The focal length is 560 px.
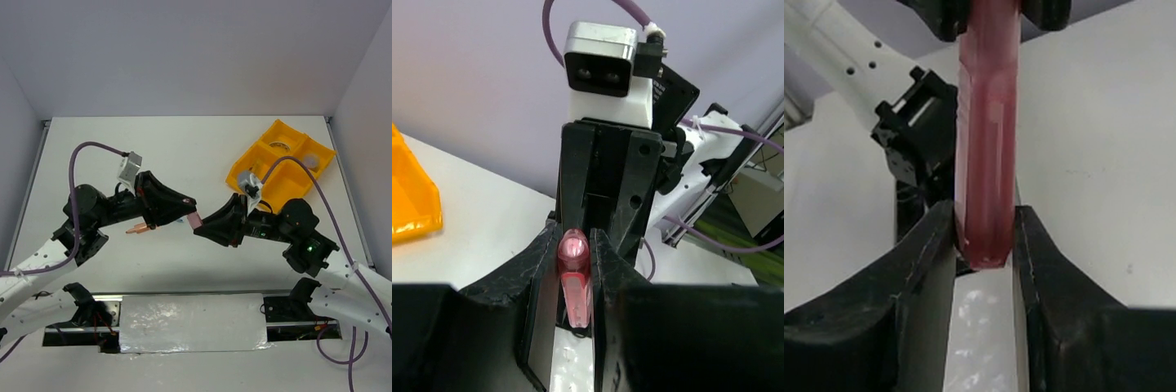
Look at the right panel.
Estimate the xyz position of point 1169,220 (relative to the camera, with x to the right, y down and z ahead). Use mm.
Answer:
(167, 22, 483)

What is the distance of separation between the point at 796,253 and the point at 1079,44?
0.429 meters

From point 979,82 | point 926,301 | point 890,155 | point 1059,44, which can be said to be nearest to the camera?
point 926,301

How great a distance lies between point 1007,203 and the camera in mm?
131

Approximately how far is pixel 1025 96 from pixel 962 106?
560 millimetres

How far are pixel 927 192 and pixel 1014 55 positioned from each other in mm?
428

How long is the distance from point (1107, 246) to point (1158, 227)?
0.047 m

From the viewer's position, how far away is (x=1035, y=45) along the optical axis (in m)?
0.730

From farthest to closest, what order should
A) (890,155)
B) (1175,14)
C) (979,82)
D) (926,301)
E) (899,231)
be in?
(1175,14) → (899,231) → (890,155) → (979,82) → (926,301)

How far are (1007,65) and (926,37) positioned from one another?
701 mm

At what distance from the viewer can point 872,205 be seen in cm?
65.4

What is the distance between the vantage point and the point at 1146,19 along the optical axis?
0.673 m

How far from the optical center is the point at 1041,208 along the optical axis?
1.806 feet

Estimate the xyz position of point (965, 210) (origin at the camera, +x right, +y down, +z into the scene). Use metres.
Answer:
(-0.003, 0.003, 0.131)

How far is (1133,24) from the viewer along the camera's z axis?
0.678 metres

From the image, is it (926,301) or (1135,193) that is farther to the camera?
(1135,193)

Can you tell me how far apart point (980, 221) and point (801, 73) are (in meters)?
0.756

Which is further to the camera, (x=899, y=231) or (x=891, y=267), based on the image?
(x=899, y=231)

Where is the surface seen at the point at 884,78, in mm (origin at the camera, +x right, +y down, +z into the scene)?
(-82, -102, 478)

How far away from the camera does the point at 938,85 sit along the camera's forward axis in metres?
0.489

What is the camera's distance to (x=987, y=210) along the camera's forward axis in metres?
0.130

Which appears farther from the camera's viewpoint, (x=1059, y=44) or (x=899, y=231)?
(x=1059, y=44)

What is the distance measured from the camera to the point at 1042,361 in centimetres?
3.3
